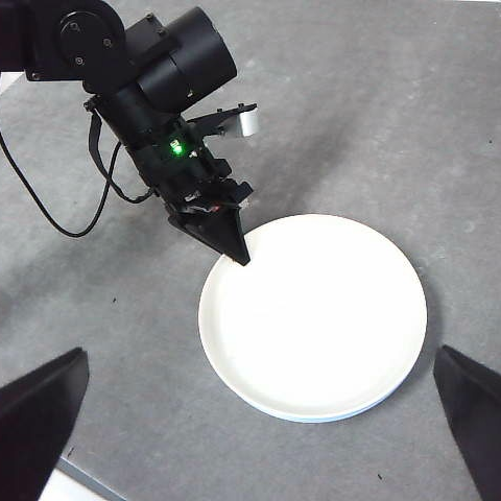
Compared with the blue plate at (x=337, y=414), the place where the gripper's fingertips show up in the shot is higher.
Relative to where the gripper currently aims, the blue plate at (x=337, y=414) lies 0.06 m right and 0.19 m down.
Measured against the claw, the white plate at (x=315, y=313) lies right.
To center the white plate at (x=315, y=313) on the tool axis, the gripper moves 0.05 m right and 0.15 m down.
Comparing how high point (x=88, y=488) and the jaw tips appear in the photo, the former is lower.
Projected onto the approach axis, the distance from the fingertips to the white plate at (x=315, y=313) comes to 0.30 m.
